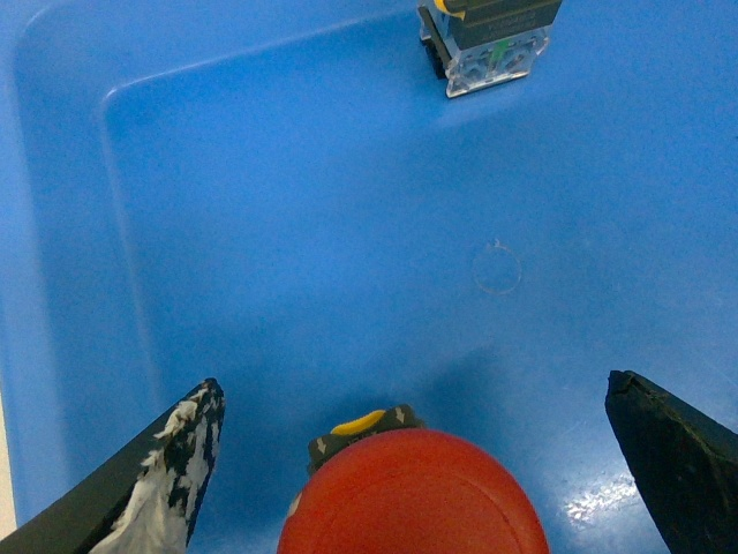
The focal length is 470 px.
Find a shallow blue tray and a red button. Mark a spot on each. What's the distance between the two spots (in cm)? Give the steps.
Shallow blue tray: pixel (287, 230), depth ≈ 14.7 cm
Red button: pixel (415, 495), depth ≈ 6.8 cm
Difference across the image ≈ 5.9 cm
Depth difference = 14.7 − 6.8 = 7.9 cm
Straight-line distance = √(difference across the image² + depth difference²) = √(5.9² + 7.9²) = 9.9 cm
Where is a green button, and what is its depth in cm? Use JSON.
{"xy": [491, 40], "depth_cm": 14.0}
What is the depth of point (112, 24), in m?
0.15
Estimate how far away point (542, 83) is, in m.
0.16
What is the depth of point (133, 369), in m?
0.13
